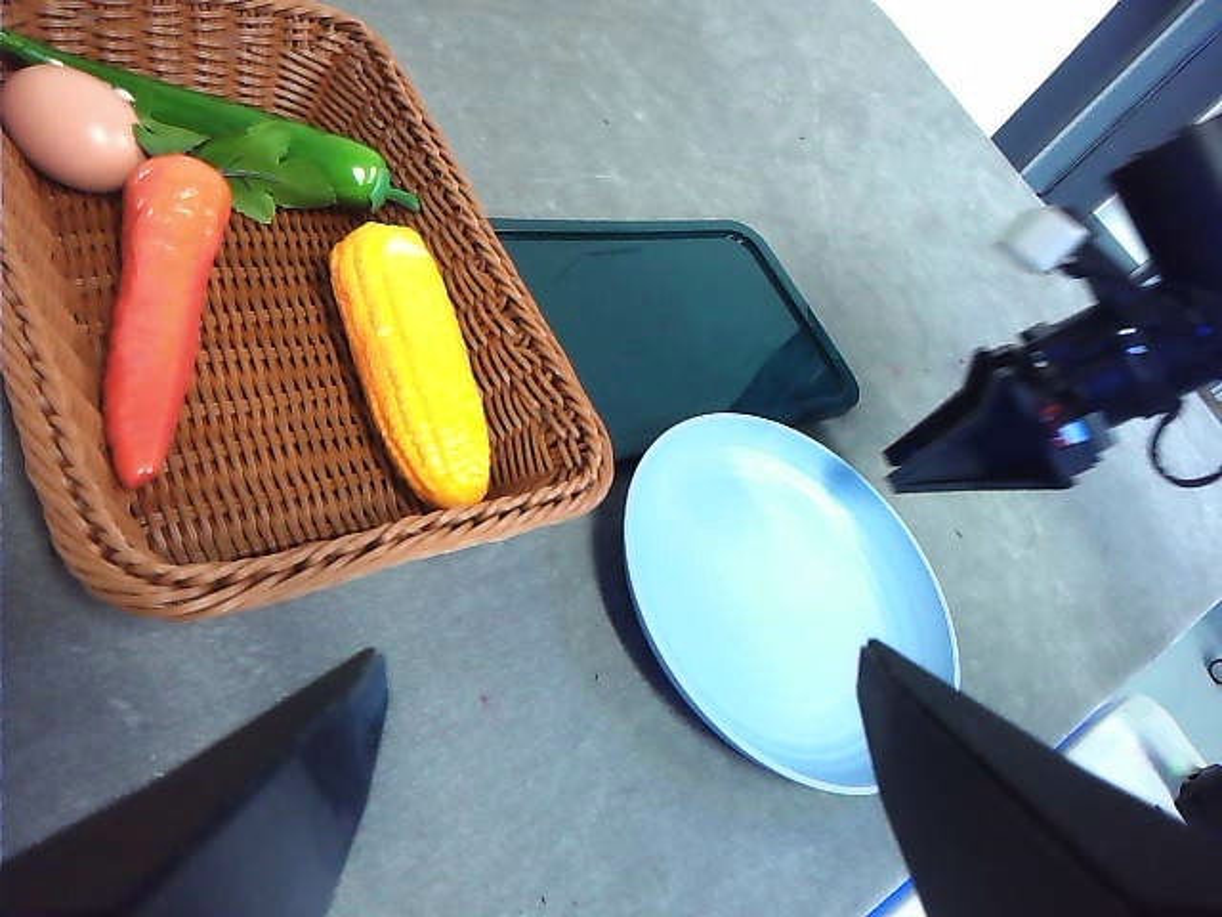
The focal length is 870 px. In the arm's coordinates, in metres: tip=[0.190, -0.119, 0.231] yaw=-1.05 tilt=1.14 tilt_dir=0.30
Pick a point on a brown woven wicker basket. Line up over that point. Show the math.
Brown woven wicker basket: at (277, 501)
Where the gripper would land: below the image
Offset right in the image ≈ -0.058 m
Offset up in the image ≈ 0.148 m
Image right, in the arm's axes = (cos(yaw), sin(yaw)) = (cos(-1.05), sin(-1.05)) = (0.498, -0.867)
Image up, in the arm's axes = (-sin(yaw), cos(yaw)) = (0.867, 0.498)
Move = offset right × image right + offset up × image up = -0.058 × (0.498, -0.867) + 0.148 × (0.867, 0.498) = (0.099, 0.124) m
Goal = tip + move = (0.190, -0.119) + (0.099, 0.124) = (0.289, 0.005) m
Length of the move = √(0.099² + 0.124²) = 0.159 m
Lined up before moving (within 0.02 m)? 0.159 ≥ 0.02, so no
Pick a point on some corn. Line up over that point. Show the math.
Corn: at (401, 323)
Where the gripper would land: below the image
Offset right in the image ≈ -0.034 m
Offset up in the image ≈ 0.213 m
Image right, in the arm's axes = (cos(yaw), sin(yaw)) = (cos(-1.05), sin(-1.05)) = (0.498, -0.867)
Image up, in the arm's axes = (-sin(yaw), cos(yaw)) = (0.867, 0.498)
Move = offset right × image right + offset up × image up = -0.034 × (0.498, -0.867) + 0.213 × (0.867, 0.498) = (0.168, 0.136) m
Goal = tip + move = (0.190, -0.119) + (0.168, 0.136) = (0.358, 0.017) m
Length of the move = √(0.168² + 0.136²) = 0.216 m
Lined up before moving (within 0.02 m)? 0.216 ≥ 0.02, so no
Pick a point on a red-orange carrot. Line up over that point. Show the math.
Red-orange carrot: at (176, 199)
Where the gripper would land: below the image
Offset right in the image ≈ -0.126 m
Offset up in the image ≈ 0.236 m
Image right, in the arm's axes = (cos(yaw), sin(yaw)) = (cos(-1.05), sin(-1.05)) = (0.498, -0.867)
Image up, in the arm's axes = (-sin(yaw), cos(yaw)) = (0.867, 0.498)
Move = offset right × image right + offset up × image up = -0.126 × (0.498, -0.867) + 0.236 × (0.867, 0.498) = (0.142, 0.227) m
Goal = tip + move = (0.190, -0.119) + (0.142, 0.227) = (0.332, 0.108) m
Length of the move = √(0.142² + 0.227²) = 0.268 m
Lined up before moving (within 0.02 m)? 0.268 ≥ 0.02, so no
